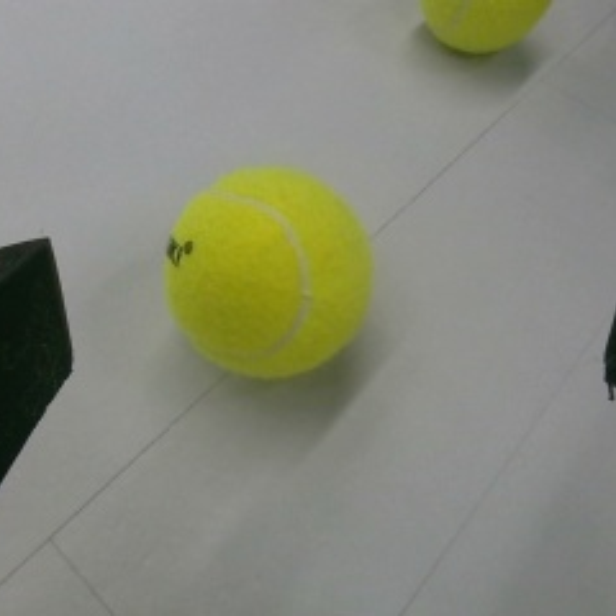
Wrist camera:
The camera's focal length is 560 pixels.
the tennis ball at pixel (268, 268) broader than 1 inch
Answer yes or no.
Yes
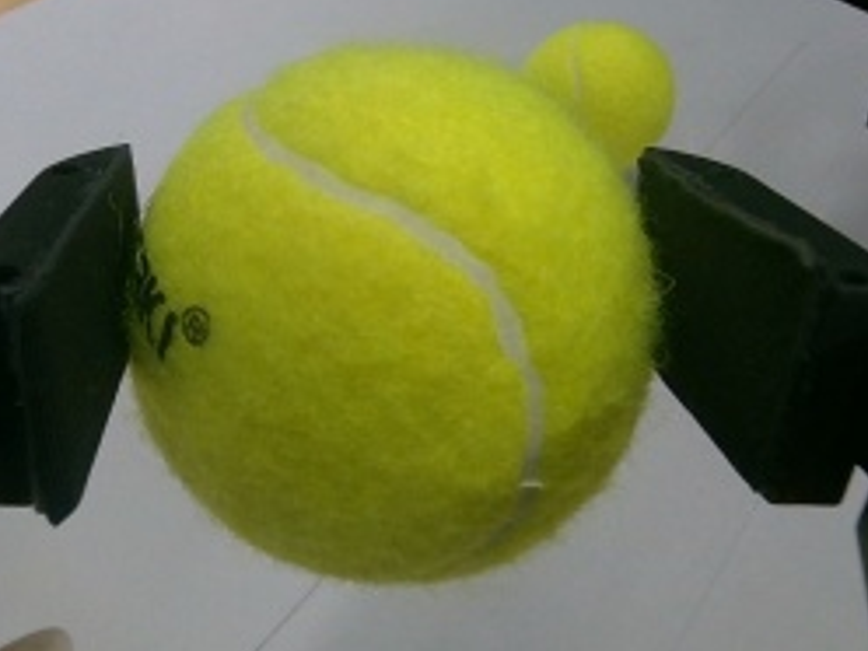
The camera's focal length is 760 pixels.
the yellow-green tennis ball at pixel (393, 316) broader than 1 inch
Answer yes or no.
Yes
